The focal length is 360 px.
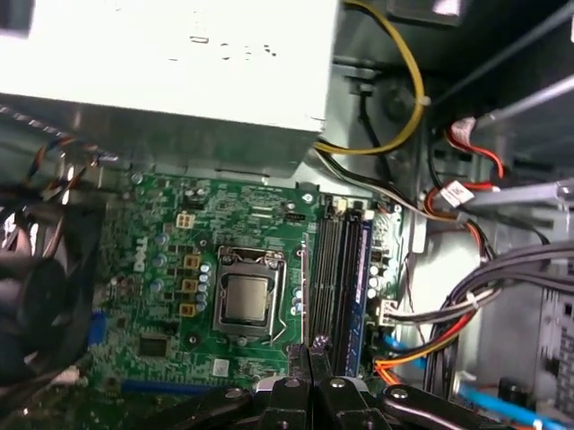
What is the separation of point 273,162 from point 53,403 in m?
0.21

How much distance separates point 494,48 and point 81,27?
0.796 feet

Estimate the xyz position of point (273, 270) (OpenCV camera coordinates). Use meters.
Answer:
(-0.010, 0.038, 0.273)

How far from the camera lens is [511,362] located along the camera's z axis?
1.009ft

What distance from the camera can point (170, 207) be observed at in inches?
10.74

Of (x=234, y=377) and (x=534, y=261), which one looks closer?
(x=534, y=261)

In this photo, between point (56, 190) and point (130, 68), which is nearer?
point (130, 68)

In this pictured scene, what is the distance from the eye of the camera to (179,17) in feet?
0.44

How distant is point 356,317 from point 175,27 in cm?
21.3

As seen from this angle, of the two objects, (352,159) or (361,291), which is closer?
(361,291)

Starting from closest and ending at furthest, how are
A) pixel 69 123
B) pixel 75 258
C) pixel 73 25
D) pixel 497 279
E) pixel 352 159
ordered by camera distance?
pixel 73 25
pixel 69 123
pixel 75 258
pixel 497 279
pixel 352 159

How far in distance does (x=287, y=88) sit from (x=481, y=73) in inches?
6.37

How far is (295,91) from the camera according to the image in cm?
13.7

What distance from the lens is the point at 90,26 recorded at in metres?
0.13

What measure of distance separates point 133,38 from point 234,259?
0.560 feet

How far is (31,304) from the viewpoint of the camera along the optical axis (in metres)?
0.16

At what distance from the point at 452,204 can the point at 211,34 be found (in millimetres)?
173

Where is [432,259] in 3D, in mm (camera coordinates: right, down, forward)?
(124, 33, 299)

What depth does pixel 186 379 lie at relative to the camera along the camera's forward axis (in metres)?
0.27

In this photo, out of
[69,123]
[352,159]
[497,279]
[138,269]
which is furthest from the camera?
[352,159]

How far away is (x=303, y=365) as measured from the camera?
4.97 inches

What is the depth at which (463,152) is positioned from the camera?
29.3 cm

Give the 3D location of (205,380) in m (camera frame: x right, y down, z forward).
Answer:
(-0.062, 0.124, 0.273)
